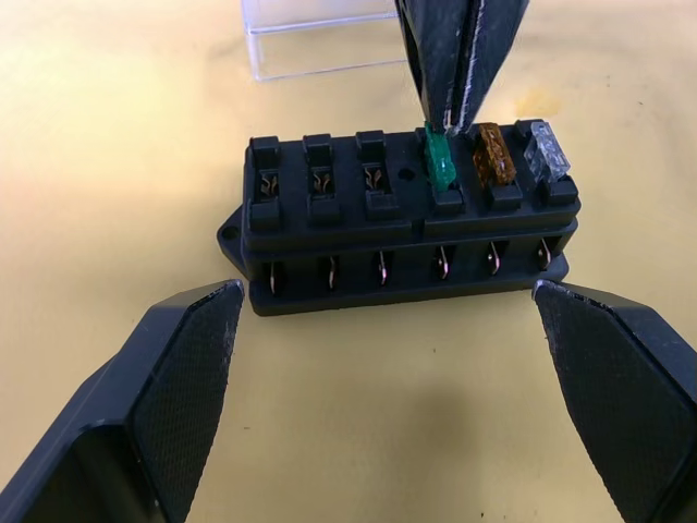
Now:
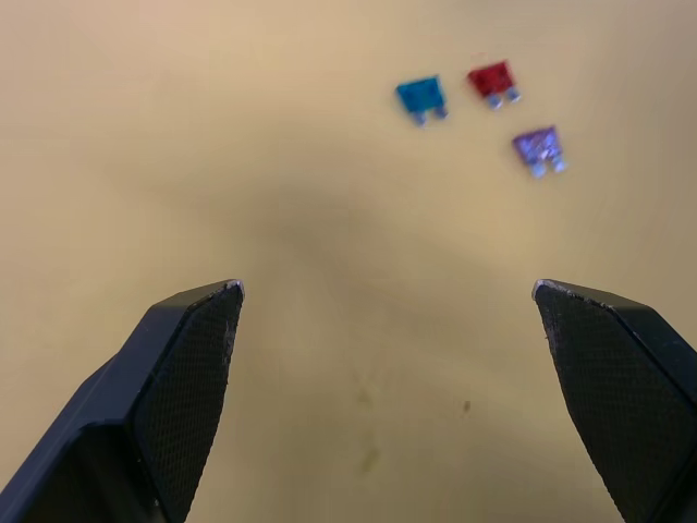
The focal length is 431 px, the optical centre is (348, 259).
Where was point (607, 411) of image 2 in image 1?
on the gripper
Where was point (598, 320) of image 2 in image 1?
on the gripper
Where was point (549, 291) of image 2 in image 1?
on the gripper
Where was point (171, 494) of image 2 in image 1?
on the gripper
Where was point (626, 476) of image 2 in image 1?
on the gripper
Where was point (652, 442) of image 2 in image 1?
on the gripper
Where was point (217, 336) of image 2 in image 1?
on the gripper
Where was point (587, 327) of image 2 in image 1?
on the gripper
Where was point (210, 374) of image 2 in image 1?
on the gripper
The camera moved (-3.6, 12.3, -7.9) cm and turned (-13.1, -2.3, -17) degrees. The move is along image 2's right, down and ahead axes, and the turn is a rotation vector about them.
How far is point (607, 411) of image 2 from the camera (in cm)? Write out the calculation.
Same point in image 1: it moves with the camera, so can't triangulate
Estimated depth ≈ 7.5 cm
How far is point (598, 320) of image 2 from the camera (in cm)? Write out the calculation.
Same point in image 1: it moves with the camera, so can't triangulate
Estimated depth ≈ 7.8 cm
